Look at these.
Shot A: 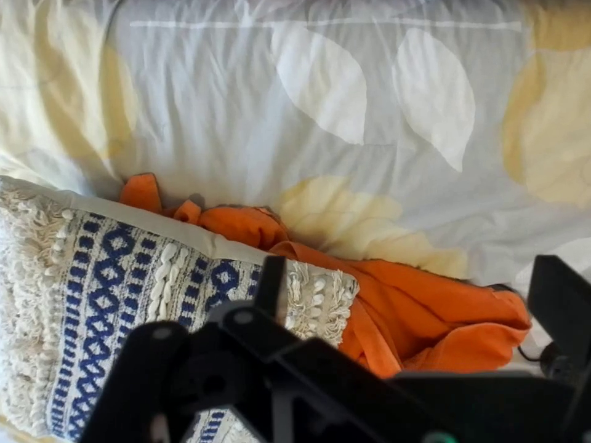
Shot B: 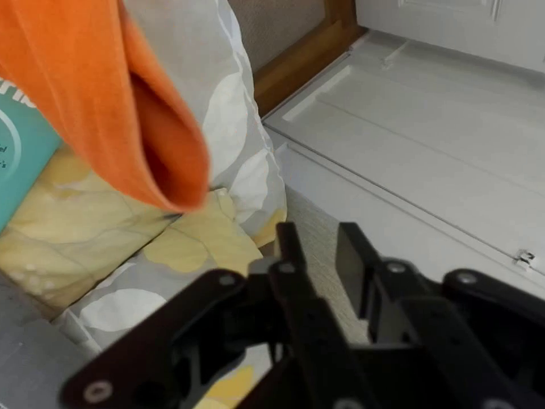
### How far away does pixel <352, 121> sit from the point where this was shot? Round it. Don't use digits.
One hundred fifty-two centimetres

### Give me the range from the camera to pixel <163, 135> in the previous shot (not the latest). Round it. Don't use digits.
Sixty-three centimetres

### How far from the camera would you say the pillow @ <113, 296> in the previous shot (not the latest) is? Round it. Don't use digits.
Sixty-one centimetres

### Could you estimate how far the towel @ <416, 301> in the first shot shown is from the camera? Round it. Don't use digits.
Seventy centimetres

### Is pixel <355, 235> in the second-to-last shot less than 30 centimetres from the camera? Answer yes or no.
No

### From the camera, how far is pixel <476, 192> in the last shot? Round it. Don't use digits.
One hundred twenty-two centimetres

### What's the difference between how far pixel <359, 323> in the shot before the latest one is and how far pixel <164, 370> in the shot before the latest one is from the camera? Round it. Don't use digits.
Fifty-seven centimetres

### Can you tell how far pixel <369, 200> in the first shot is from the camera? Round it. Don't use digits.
Sixty-four centimetres

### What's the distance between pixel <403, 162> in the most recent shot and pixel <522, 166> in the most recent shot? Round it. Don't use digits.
Thirty-one centimetres

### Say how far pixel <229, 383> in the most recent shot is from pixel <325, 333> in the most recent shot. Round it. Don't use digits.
Fifty-five centimetres

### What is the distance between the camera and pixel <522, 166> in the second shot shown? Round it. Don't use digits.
One hundred twenty-three centimetres

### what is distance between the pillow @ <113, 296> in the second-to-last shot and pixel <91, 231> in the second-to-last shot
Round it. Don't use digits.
Nine centimetres

